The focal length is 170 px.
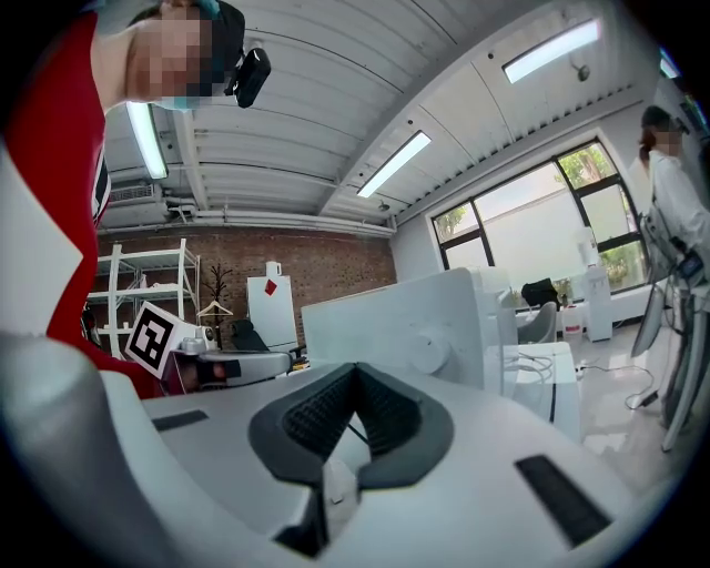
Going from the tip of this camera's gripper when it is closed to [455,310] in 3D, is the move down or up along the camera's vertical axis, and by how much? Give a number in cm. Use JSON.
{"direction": "up", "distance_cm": 2.9}

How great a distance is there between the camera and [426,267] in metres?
3.204

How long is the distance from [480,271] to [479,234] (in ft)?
10.483

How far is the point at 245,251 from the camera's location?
2305 millimetres

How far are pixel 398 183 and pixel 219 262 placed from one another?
3.091 m

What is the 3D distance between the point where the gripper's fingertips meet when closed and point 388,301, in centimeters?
9.9

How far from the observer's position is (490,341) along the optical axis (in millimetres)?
126

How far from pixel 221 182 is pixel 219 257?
3.539ft

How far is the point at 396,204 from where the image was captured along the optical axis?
10.440 feet

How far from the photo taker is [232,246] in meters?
2.203

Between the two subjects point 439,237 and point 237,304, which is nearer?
point 237,304

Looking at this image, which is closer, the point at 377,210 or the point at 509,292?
the point at 509,292

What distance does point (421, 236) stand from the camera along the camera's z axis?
3252 millimetres

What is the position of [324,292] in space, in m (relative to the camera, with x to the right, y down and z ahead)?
(-0.567, 0.190, 2.856)

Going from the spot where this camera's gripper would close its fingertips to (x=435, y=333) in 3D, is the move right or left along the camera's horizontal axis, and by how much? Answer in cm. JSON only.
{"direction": "right", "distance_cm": 7.7}

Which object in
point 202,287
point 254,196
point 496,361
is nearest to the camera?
point 496,361

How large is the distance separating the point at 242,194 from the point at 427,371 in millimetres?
2981

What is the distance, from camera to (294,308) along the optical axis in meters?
2.534

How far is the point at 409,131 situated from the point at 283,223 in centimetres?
219.5

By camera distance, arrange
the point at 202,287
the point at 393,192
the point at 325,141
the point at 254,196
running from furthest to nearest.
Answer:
the point at 393,192 → the point at 254,196 → the point at 202,287 → the point at 325,141

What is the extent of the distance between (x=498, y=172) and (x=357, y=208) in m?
2.550

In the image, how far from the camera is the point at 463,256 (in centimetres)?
278.9

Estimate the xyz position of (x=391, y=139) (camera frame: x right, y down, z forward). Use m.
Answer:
(0.410, -1.732, 1.664)

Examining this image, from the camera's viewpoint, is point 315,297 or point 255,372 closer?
point 255,372

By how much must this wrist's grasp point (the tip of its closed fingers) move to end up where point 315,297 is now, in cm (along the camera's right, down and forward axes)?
(-69.2, 22.5, 264.8)

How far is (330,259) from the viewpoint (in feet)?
9.985

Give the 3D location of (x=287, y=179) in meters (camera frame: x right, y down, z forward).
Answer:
(-0.978, -1.440, 2.053)
